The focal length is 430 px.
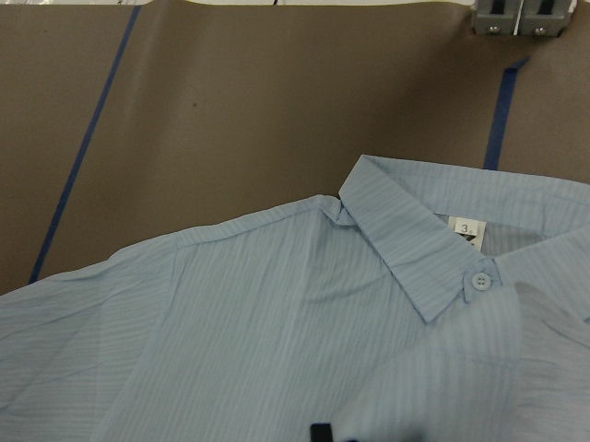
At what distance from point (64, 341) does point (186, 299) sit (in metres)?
0.129

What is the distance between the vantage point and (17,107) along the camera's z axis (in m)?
0.496

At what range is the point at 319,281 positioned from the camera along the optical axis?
0.332 meters

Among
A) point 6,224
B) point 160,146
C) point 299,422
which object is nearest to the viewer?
point 299,422

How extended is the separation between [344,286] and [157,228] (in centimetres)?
18.4

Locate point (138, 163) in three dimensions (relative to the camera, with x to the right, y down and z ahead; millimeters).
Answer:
(-155, -56, 420)

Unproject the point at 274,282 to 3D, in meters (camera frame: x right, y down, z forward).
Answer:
(-0.018, 0.051, 0.344)

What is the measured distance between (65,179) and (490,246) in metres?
0.408

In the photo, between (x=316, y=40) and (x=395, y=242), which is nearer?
(x=395, y=242)

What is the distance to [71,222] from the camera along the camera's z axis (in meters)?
0.426

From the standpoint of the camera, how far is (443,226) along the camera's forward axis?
313 mm

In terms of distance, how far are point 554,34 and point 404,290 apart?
0.748ft

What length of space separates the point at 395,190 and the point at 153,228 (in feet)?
0.725

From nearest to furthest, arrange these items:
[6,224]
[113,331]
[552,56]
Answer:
[552,56]
[113,331]
[6,224]

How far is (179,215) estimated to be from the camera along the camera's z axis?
390 millimetres

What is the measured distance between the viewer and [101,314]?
0.387m

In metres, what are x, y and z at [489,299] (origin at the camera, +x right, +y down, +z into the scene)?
(0.105, 0.043, 0.231)

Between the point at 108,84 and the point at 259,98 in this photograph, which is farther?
the point at 108,84

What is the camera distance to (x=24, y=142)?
47.7cm

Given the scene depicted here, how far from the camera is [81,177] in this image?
1.435 ft

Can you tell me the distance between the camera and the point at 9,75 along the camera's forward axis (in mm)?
517

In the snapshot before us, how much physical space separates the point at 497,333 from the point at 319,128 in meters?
0.220
